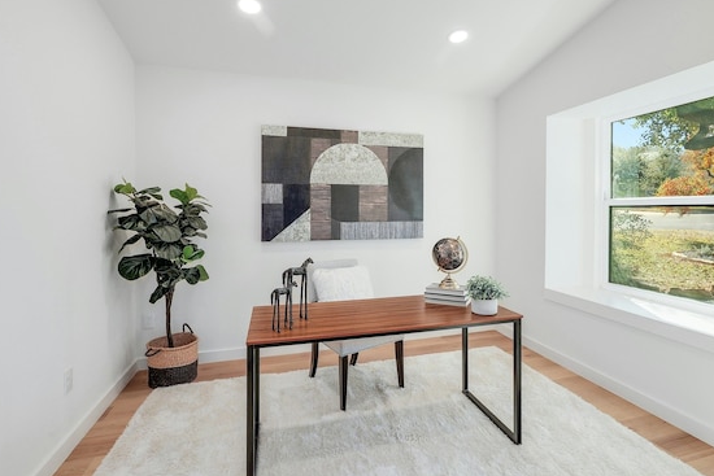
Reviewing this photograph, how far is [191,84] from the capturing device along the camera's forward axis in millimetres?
2962

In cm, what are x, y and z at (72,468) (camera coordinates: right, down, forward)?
(-136, 111, 181)

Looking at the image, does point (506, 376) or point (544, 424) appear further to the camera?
point (506, 376)

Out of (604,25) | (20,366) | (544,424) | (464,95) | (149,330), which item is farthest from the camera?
(464,95)

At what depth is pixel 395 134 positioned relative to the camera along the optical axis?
3.34 m

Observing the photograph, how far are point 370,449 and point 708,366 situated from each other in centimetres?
188

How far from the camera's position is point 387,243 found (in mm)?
3403

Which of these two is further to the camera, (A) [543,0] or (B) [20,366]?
(A) [543,0]

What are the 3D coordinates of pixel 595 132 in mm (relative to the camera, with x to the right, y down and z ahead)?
(2055, -905, 3002)

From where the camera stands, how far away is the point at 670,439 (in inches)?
74.5

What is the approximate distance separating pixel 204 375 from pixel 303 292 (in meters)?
1.48

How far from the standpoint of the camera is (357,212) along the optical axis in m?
3.27

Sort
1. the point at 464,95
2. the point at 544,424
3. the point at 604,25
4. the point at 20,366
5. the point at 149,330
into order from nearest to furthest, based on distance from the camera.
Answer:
the point at 20,366 → the point at 544,424 → the point at 604,25 → the point at 149,330 → the point at 464,95

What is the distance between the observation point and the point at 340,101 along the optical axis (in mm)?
3242

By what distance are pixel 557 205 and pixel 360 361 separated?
2.15 meters

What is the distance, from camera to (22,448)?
62.1 inches

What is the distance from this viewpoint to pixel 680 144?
238 cm

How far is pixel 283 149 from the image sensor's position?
310cm

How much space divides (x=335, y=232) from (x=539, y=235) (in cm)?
180

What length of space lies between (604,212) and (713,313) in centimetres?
108

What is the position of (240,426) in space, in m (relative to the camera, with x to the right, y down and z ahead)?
(-0.67, 1.09, 2.13)

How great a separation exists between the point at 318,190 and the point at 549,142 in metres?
2.02
